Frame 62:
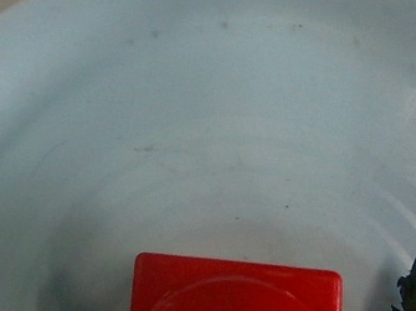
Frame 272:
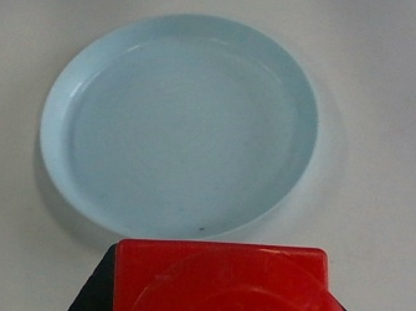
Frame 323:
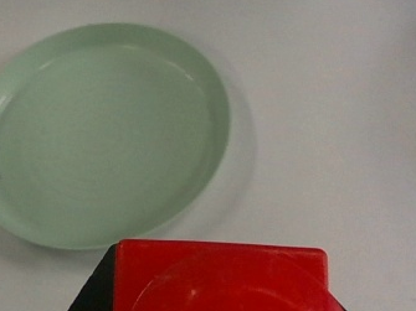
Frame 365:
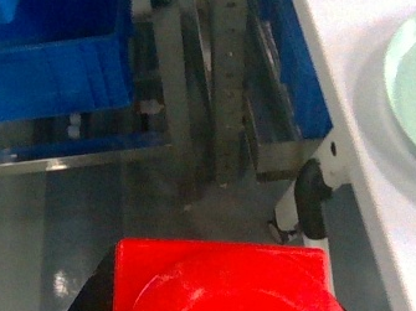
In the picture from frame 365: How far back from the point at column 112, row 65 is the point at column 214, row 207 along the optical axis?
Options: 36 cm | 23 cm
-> 23 cm
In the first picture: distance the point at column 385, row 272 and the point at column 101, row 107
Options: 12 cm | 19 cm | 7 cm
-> 7 cm
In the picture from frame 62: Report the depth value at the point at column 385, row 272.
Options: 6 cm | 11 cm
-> 11 cm
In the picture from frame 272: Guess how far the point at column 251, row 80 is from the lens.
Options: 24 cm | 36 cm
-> 36 cm
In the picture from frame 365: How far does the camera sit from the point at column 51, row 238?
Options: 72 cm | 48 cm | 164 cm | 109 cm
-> 109 cm
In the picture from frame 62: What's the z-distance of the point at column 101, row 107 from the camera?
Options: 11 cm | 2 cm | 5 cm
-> 11 cm
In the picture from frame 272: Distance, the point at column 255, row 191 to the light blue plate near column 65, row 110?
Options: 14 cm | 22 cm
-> 14 cm
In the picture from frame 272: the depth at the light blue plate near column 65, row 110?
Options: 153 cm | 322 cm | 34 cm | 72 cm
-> 34 cm
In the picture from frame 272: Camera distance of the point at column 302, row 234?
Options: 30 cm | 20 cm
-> 30 cm
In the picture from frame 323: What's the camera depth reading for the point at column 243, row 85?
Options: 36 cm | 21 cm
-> 36 cm
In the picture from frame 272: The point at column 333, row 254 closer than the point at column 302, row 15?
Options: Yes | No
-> Yes
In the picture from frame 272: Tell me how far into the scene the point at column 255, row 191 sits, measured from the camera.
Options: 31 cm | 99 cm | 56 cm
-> 31 cm
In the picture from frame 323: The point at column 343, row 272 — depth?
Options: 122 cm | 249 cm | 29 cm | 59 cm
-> 29 cm
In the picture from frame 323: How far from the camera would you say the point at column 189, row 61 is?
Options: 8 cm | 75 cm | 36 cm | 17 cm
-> 36 cm
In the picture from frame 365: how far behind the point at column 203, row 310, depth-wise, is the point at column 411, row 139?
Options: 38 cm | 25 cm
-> 25 cm
